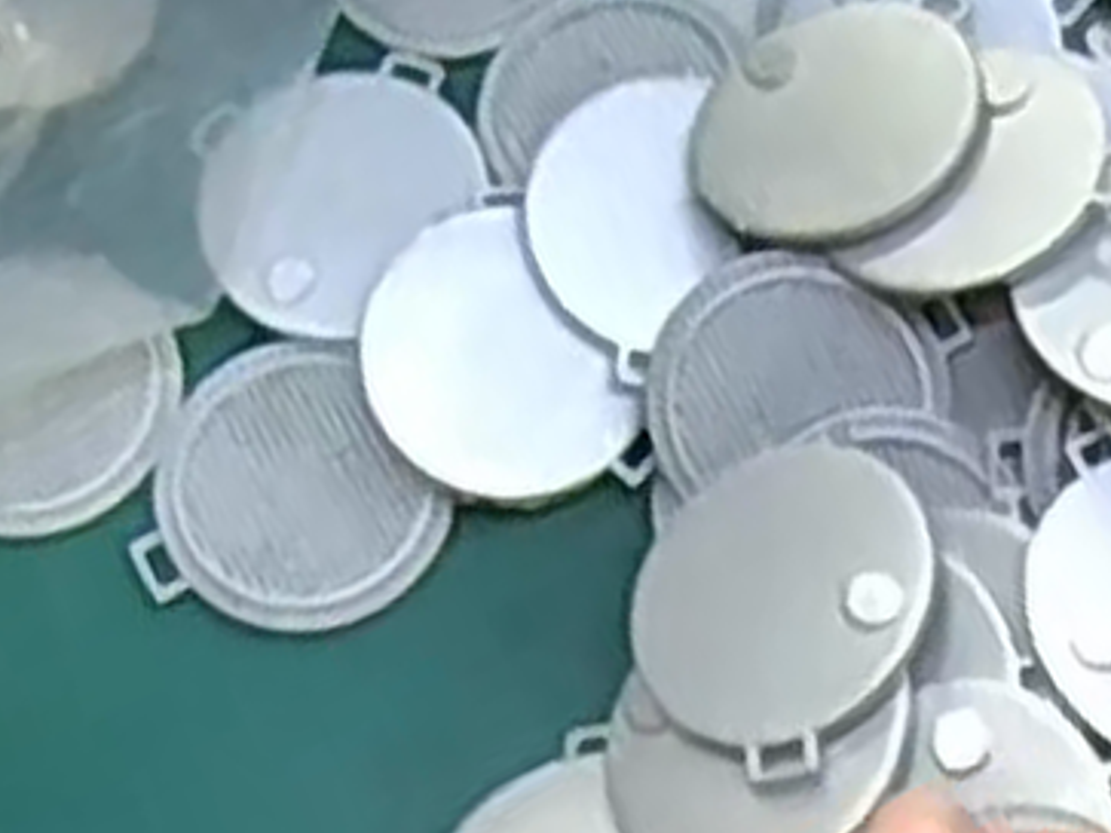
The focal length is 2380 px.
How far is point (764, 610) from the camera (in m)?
0.300
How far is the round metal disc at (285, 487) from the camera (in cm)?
32.7
